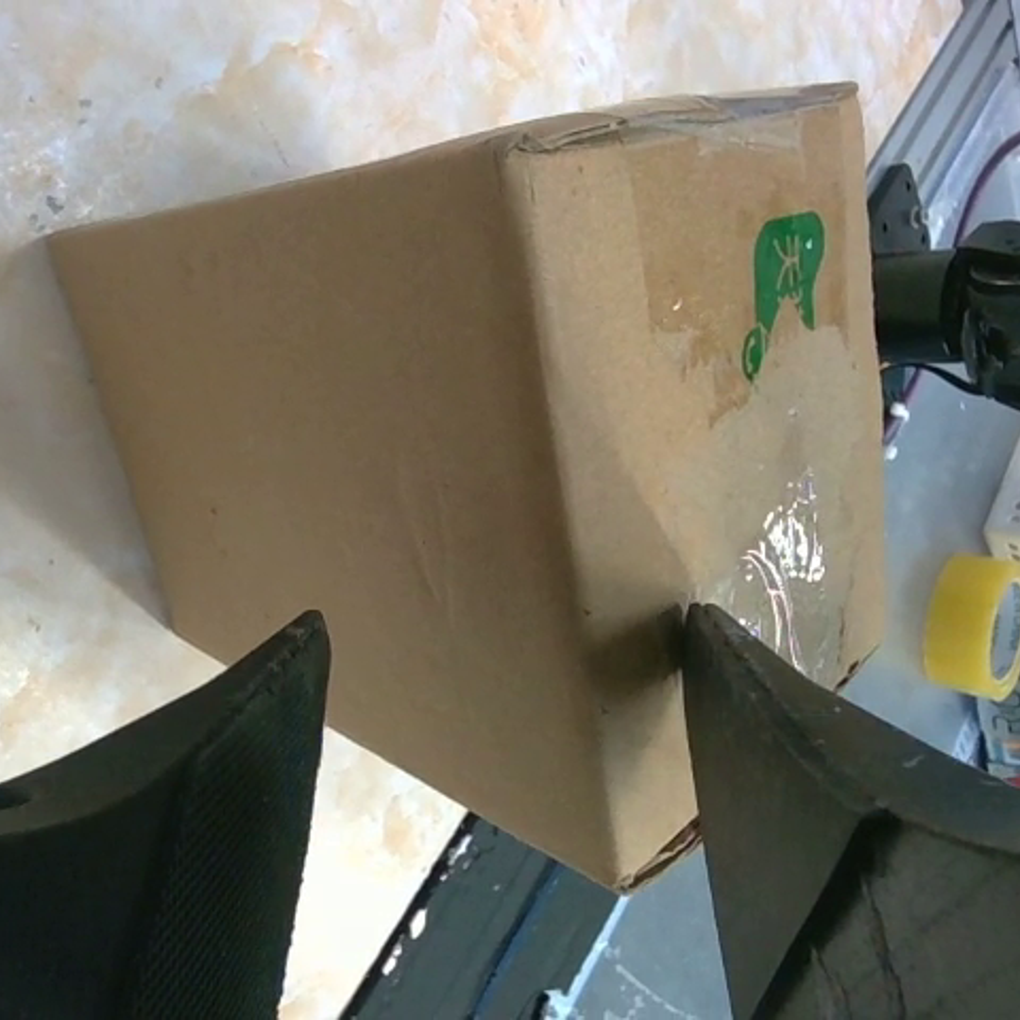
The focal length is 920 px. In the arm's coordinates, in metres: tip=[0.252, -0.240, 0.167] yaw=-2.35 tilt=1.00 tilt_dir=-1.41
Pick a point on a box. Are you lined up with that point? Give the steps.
Box: pixel (483, 362)
Going straight down, the gripper lands at: (508, 629)
Offset right in the image ≈ -0.015 m
Offset up in the image ≈ 0.043 m
Image right, in the arm's axes = (cos(yaw), sin(yaw)) = (cos(-2.35), sin(-2.35)) = (-0.703, -0.711)
Image up, in the arm's axes = (-sin(yaw), cos(yaw)) = (0.711, -0.703)
Move = offset right · image right + offset up · image up = -0.015 · (-0.703, -0.711) + 0.043 · (0.711, -0.703) = (0.041, -0.020) m
Goal = tip + move = (0.252, -0.240) + (0.041, -0.020) = (0.293, -0.260) m
Distance to move = √(0.041² + (-0.020)²) = 0.046 m
Lined up (within 0.02 m)? 0.046 ≥ 0.02, so no
